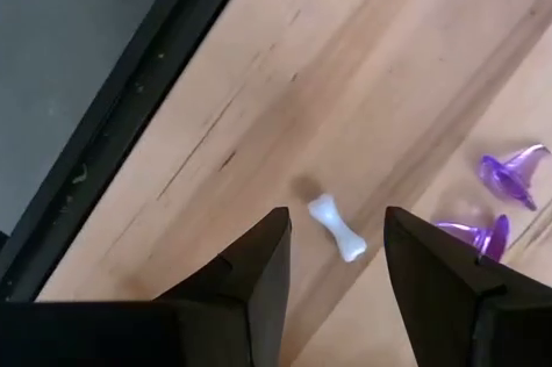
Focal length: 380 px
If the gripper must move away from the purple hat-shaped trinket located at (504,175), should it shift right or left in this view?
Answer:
left
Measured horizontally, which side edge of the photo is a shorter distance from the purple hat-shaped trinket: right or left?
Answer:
right
